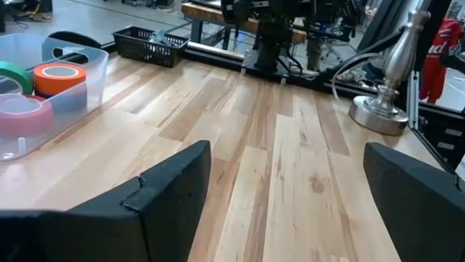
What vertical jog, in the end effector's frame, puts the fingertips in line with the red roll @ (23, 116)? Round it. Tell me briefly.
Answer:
You'd move 5 cm down.
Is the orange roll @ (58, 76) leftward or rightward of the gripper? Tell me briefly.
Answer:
The orange roll @ (58, 76) lies to the gripper's left.
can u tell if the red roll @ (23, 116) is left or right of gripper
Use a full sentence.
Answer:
Compared with the jaws, the red roll @ (23, 116) is off to the left.
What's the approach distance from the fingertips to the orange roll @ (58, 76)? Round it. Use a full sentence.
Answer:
The remaining forward travel before the fingers are even with the orange roll @ (58, 76) is 29 cm.
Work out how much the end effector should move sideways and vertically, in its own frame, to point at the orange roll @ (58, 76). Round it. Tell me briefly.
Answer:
The gripper should go 30 cm left and 3 cm down.
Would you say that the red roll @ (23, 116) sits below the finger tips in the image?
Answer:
No.
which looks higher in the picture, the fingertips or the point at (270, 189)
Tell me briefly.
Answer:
The fingertips are higher in the picture.
